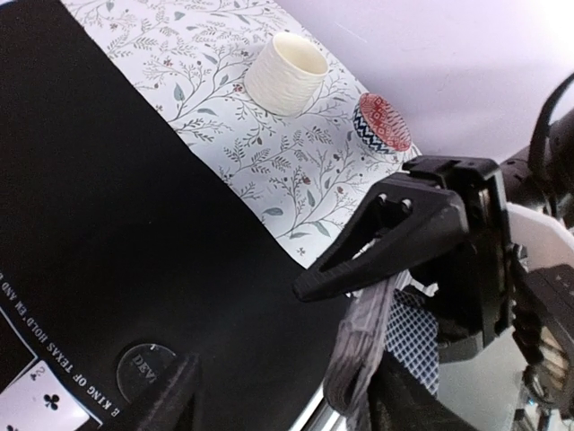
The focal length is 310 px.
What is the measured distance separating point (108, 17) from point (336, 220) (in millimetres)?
453

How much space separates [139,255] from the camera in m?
0.26

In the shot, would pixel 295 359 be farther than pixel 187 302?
Yes

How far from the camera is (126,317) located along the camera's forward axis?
0.23m

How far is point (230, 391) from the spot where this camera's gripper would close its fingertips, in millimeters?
191

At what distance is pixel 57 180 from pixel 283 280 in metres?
0.26

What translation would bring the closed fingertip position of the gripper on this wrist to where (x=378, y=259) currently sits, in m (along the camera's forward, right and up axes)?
(0.023, 0.037, 0.033)

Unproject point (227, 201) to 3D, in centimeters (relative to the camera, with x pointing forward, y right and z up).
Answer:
(32.5, -6.1, 1.1)

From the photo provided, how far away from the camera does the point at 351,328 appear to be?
97 millimetres

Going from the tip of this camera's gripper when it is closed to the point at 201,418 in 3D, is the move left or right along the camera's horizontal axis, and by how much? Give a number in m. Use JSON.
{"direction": "left", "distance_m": 0.072}

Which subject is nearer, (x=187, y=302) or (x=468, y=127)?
(x=187, y=302)

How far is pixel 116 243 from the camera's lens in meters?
0.25

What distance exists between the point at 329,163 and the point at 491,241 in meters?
0.33

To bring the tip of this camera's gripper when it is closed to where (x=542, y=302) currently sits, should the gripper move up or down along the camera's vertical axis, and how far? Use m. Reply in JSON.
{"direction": "up", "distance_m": 0.023}

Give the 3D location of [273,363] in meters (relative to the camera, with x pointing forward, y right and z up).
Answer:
(0.272, -0.011, -0.147)

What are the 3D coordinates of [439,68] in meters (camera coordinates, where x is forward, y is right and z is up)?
(0.533, 0.324, 0.297)

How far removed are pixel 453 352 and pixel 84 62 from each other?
0.46 m

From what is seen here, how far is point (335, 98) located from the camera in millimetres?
520

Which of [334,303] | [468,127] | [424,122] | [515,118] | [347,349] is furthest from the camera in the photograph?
[424,122]

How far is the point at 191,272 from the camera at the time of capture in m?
0.28

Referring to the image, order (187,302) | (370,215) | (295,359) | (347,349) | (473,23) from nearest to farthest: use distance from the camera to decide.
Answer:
1. (347,349)
2. (370,215)
3. (187,302)
4. (295,359)
5. (473,23)

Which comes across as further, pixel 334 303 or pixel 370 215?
pixel 334 303

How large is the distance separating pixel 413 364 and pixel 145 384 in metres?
0.21

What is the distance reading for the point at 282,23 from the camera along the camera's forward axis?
0.56 meters

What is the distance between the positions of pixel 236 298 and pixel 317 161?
0.23m

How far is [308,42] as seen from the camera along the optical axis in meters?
0.40

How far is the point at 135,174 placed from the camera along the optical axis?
0.931ft
